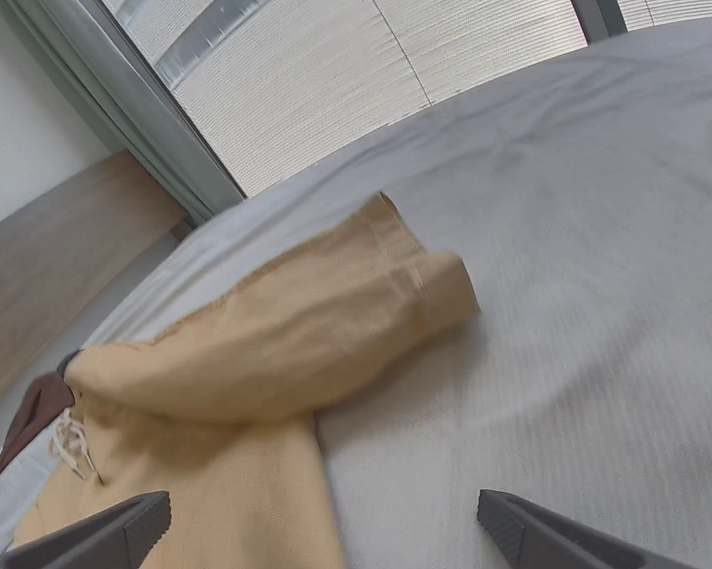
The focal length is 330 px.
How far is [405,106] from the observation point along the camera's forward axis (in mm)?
1030

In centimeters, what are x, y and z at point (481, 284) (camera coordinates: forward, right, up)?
(17.0, 6.6, 0.1)

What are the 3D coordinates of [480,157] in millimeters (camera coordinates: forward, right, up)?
(325, 127, 130)

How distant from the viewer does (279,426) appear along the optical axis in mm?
141

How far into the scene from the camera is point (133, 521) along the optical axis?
0.056 meters

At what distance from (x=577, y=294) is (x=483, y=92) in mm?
689

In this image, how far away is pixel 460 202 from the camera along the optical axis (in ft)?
0.870

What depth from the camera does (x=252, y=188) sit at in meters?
1.295

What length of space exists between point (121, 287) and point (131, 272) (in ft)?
0.248

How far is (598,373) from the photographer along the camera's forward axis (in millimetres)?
98

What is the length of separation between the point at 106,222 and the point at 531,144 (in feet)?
4.112

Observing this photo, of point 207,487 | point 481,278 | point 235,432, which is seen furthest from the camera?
point 481,278

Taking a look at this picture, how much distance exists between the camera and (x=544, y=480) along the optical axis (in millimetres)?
82

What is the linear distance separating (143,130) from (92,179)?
0.262m

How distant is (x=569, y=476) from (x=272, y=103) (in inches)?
50.27

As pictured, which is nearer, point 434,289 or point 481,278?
point 434,289

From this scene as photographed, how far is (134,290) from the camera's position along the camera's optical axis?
0.969m

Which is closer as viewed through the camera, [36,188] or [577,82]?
[577,82]

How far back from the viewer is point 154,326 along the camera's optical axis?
468 mm

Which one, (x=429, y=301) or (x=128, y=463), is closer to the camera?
(x=429, y=301)

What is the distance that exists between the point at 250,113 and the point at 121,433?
47.51 inches

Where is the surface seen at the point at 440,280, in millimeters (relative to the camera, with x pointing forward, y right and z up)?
(134, 34, 2)

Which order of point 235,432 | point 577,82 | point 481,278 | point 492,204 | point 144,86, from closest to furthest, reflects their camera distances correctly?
point 235,432 → point 481,278 → point 492,204 → point 577,82 → point 144,86
